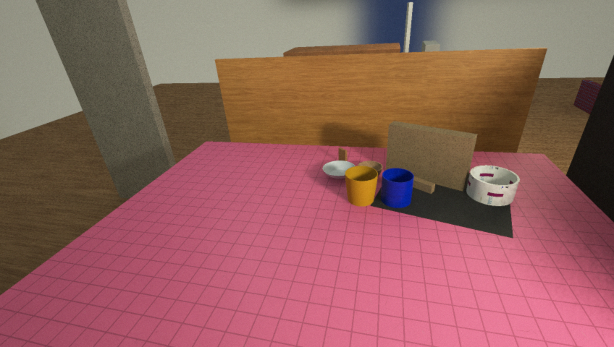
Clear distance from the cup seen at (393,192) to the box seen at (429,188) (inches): 2
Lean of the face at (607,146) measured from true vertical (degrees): 0
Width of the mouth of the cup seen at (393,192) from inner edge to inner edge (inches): 3
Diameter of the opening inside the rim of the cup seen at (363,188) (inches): 3
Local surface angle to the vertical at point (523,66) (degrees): 0
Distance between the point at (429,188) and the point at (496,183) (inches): 8
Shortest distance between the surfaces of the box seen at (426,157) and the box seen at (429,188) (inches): 1
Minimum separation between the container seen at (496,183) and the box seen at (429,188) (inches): 3
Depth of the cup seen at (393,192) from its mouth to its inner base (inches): 3
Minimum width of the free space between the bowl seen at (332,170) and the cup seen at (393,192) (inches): 5
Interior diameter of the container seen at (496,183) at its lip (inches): 4
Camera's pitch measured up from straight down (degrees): 61
